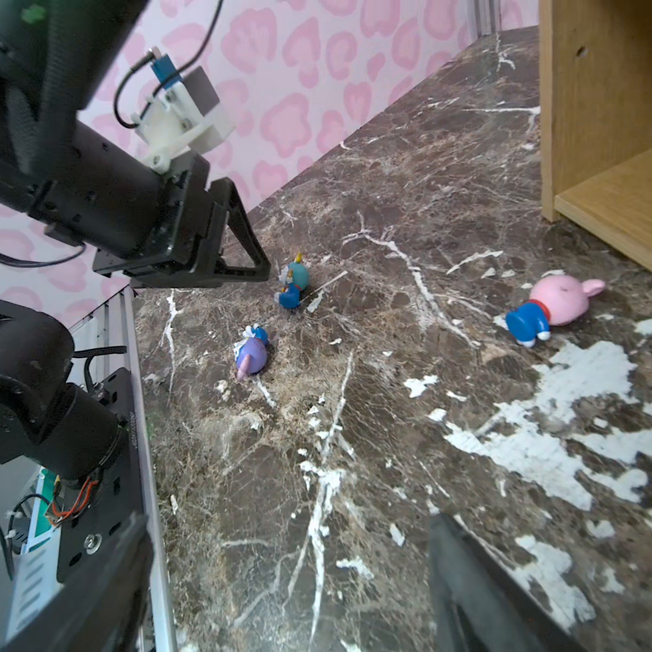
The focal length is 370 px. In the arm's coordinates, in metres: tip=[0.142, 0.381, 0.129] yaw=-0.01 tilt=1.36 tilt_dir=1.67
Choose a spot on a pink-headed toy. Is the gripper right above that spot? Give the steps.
Pink-headed toy: pixel (557, 304)
Spot straight below the gripper: (404, 646)
Offset right in the image ≈ 0.128 m
Offset up in the image ≈ 0.132 m
Image right, in the arm's axes = (cos(yaw), sin(yaw)) = (cos(-0.01), sin(-0.01)) = (1.000, -0.010)
Image up, in the arm's axes = (-sin(yaw), cos(yaw)) = (0.010, 1.000)
Move = offset right * image right + offset up * image up = 0.128 * (1.000, -0.010) + 0.132 * (0.010, 1.000) = (0.129, 0.131) m
Goal = tip + move = (0.142, 0.381) + (0.129, 0.131) = (0.271, 0.512) m
Distance to move = sqrt(0.129^2 + 0.131^2) = 0.184 m
Lined up (within 0.02 m)? 0.184 >= 0.02, so no
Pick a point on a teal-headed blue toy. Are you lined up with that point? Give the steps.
Teal-headed blue toy: pixel (296, 273)
Spot straight below the gripper: (404, 646)
Offset right in the image ≈ -0.034 m
Offset up in the image ≈ 0.264 m
Image right, in the arm's axes = (cos(yaw), sin(yaw)) = (cos(-0.01), sin(-0.01)) = (1.000, -0.010)
Image up, in the arm's axes = (-sin(yaw), cos(yaw)) = (0.010, 1.000)
Move = offset right * image right + offset up * image up = -0.034 * (1.000, -0.010) + 0.264 * (0.010, 1.000) = (-0.031, 0.264) m
Goal = tip + move = (0.142, 0.381) + (-0.031, 0.264) = (0.111, 0.645) m
Distance to move = sqrt((-0.031)^2 + 0.264^2) = 0.266 m
Lined up (within 0.02 m)? 0.266 >= 0.02, so no
